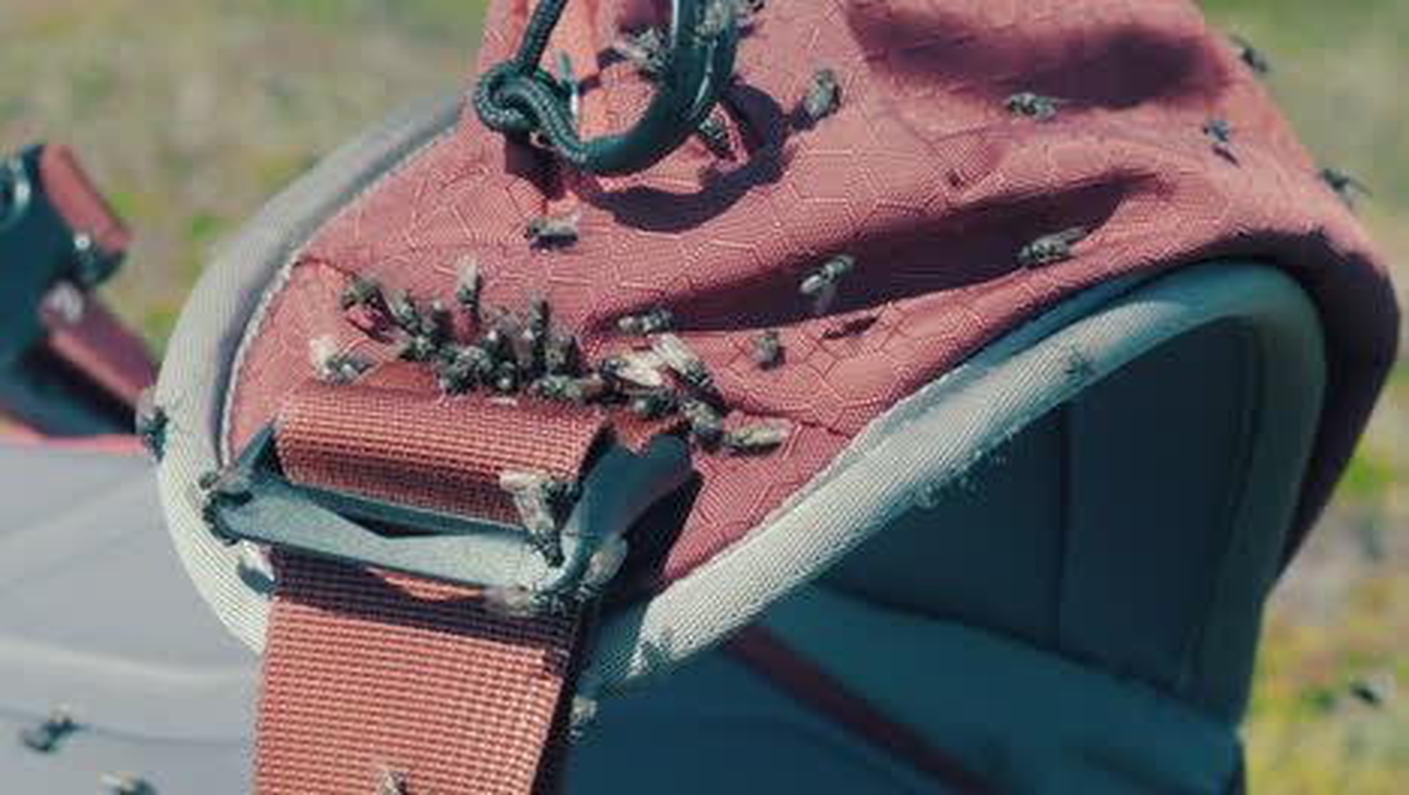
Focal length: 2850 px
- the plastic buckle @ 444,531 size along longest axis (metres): 0.052
